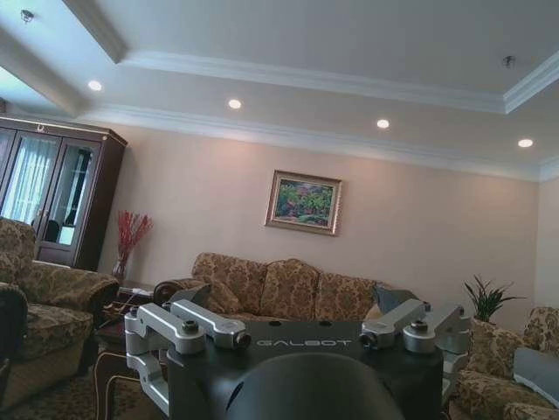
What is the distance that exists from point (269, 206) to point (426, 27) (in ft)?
7.356

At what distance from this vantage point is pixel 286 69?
299.6 cm

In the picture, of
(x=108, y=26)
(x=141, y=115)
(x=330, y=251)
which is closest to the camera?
(x=108, y=26)

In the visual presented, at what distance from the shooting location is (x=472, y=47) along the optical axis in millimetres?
2366

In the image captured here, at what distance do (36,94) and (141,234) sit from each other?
6.041 feet

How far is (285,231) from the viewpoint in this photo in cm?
380.2

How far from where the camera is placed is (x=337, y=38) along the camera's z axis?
8.230 ft

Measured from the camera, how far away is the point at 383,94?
2937 millimetres

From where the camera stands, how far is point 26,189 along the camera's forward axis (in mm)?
3617

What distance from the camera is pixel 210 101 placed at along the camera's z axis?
3613mm

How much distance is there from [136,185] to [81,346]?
2.147 metres

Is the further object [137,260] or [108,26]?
[137,260]

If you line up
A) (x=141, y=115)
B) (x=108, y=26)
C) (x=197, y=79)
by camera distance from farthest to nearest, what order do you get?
1. (x=141, y=115)
2. (x=197, y=79)
3. (x=108, y=26)

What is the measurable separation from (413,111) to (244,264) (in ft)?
7.172

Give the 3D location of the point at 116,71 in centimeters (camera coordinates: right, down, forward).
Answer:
(-151.6, -135.6, 326.1)

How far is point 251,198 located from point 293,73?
1440 millimetres

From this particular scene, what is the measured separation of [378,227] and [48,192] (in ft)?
11.613

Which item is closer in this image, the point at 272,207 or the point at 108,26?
the point at 108,26

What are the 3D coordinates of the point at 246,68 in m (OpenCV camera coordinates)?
(-0.245, -1.272, 3.017)

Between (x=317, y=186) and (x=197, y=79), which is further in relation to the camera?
(x=317, y=186)

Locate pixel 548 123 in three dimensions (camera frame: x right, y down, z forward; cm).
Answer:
(239.8, -77.6, 295.6)

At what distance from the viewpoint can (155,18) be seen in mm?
2587

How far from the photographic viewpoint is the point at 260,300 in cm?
338.0
